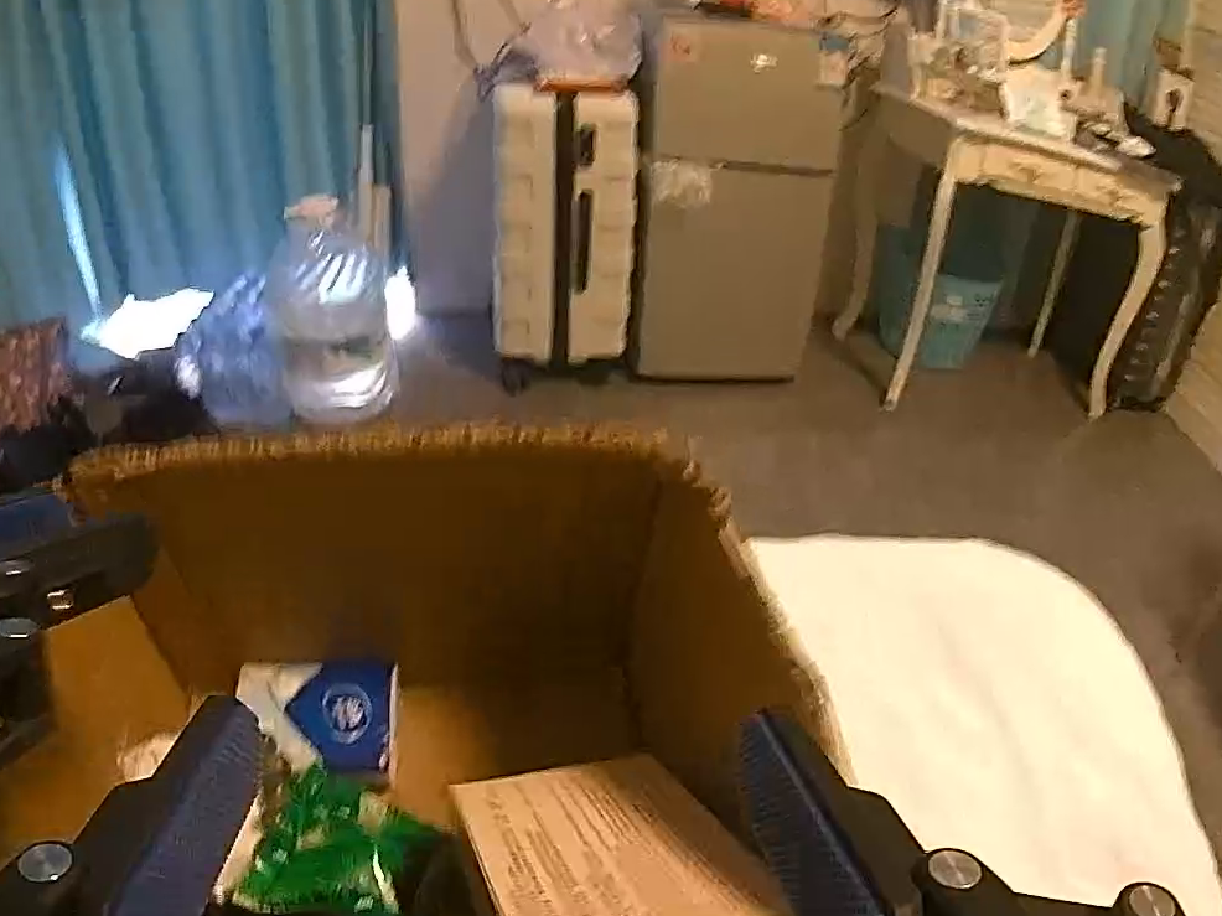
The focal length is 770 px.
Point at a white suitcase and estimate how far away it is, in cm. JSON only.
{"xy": [567, 151], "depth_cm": 132.2}
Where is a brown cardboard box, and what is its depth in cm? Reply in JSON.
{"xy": [560, 594], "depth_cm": 29.8}
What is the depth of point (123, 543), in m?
0.157
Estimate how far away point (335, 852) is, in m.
0.244
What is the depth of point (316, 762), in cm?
29.2
